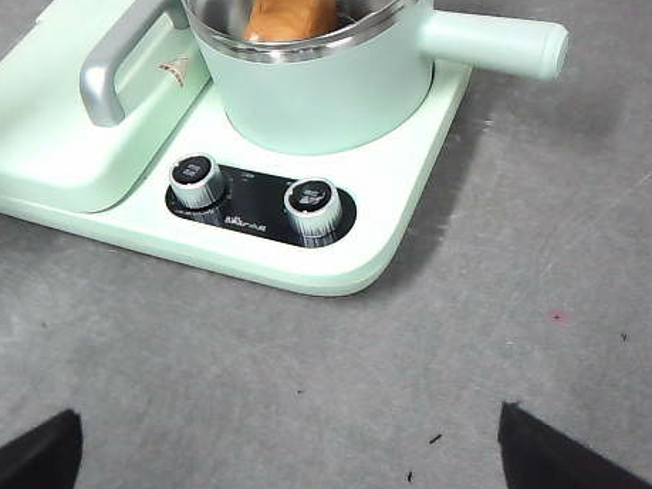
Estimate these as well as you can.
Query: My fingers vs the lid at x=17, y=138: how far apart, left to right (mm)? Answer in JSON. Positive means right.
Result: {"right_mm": -191}
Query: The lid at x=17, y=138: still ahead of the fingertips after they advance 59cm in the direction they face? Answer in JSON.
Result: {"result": false}
